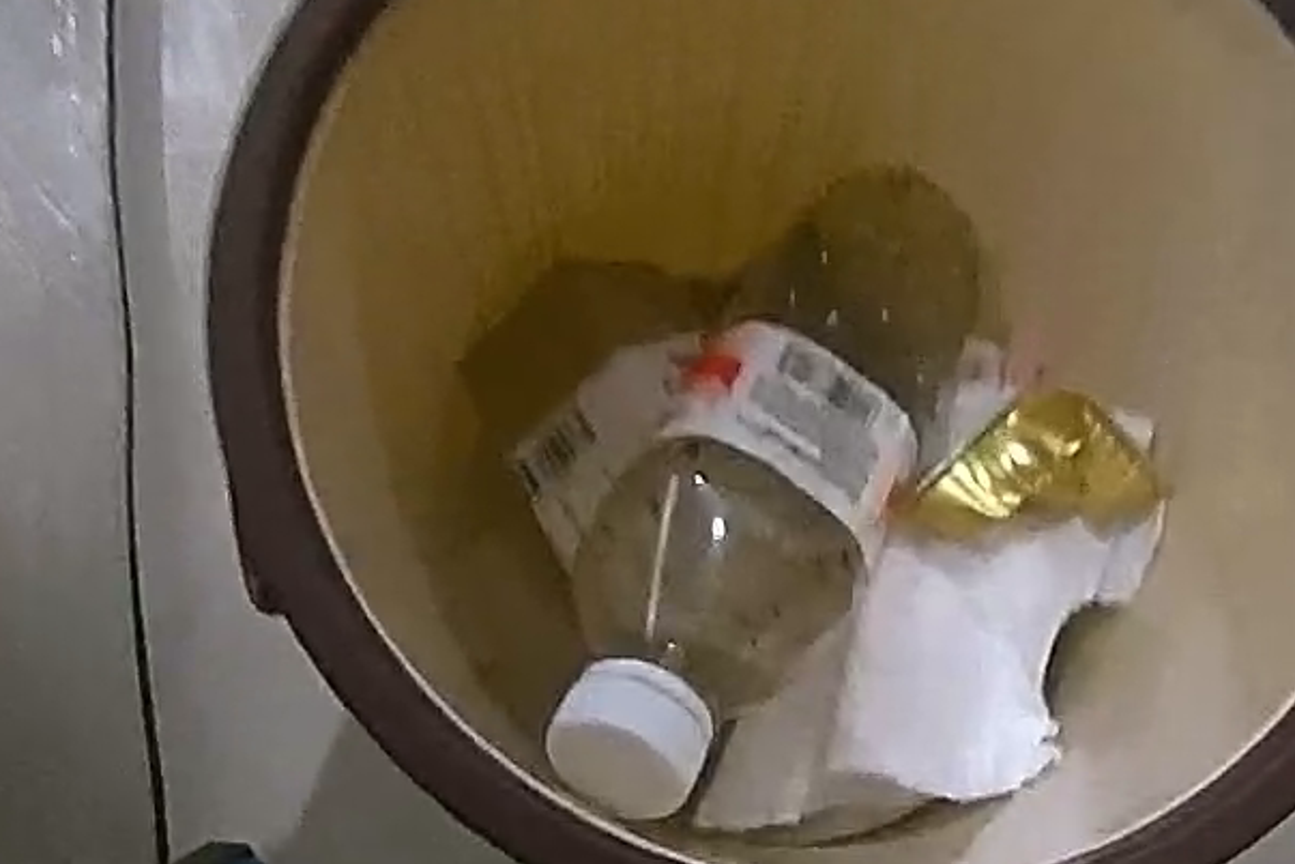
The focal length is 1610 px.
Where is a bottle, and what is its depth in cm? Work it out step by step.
Position in the image: (724, 553)
Opposite edges: (663, 430), (866, 555)
Span in pixels = √((866 − 663)² + (555 − 430)²) = 238 px
True span ≈ 5.5 cm
Depth = focal length × true span ÷ span in pixels = 1610 × 5.5 ÷ 238 = 37.2 cm
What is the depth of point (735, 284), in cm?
49.2
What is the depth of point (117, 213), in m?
0.54
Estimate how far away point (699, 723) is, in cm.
33.4
